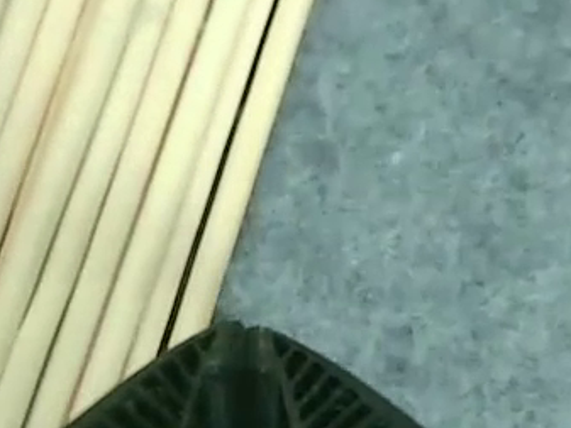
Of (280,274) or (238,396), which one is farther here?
(280,274)

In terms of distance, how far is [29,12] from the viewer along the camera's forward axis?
0.139 m

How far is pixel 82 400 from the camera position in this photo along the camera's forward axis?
0.465 feet

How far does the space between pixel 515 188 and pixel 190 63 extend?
0.066 meters

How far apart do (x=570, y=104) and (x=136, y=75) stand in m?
0.083

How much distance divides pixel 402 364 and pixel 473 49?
0.062 meters

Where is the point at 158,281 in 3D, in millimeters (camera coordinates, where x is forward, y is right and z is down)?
(142, -23, 13)

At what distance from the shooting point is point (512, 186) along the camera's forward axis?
14.5 centimetres

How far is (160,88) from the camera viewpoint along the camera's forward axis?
0.464ft

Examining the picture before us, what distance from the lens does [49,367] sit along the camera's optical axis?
141 mm

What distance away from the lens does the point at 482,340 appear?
146 millimetres

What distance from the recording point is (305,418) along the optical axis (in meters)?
0.103

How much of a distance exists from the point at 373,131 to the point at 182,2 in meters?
0.043

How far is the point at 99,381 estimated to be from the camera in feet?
0.464

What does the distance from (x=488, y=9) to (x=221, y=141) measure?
0.187ft

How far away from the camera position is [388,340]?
0.145 metres

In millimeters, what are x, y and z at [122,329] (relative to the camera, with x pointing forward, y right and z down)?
(142, -30, 21)

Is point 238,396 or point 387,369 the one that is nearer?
point 238,396

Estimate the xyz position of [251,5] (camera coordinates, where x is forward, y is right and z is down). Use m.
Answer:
(0.142, -0.006, -0.039)

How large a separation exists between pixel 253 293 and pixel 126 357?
2.6cm

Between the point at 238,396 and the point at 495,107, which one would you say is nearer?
the point at 238,396
